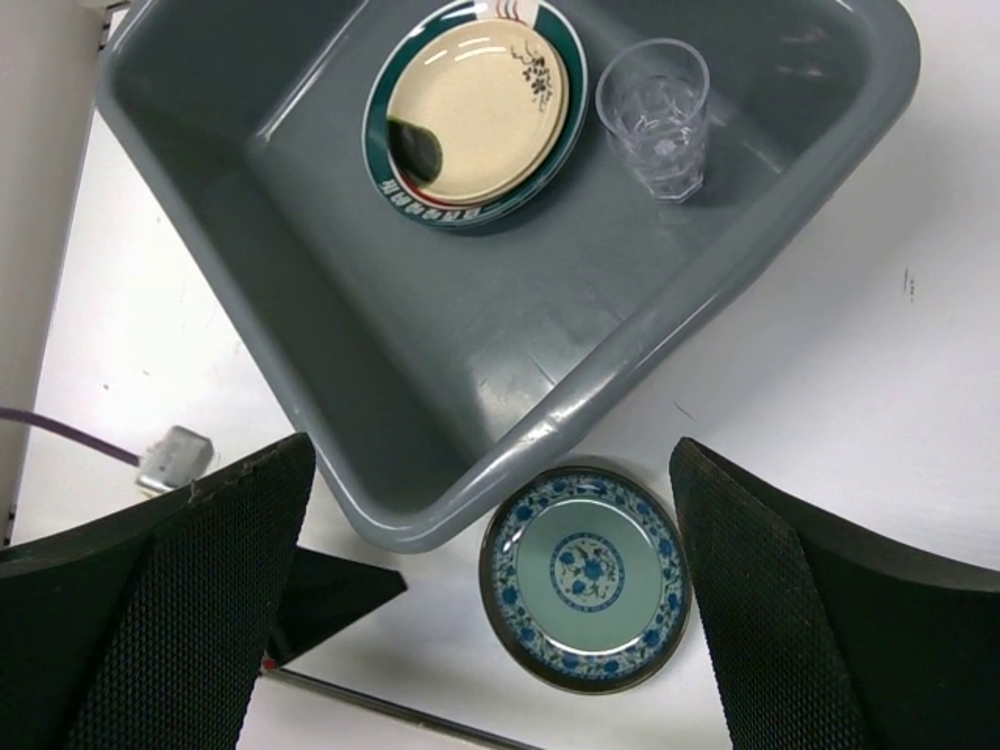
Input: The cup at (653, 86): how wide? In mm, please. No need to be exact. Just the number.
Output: 62
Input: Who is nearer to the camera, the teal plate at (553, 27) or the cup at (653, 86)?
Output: cup
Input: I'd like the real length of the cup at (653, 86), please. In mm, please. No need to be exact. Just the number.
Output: 91
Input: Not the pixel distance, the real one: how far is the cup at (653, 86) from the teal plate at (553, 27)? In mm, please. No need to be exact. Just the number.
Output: 151
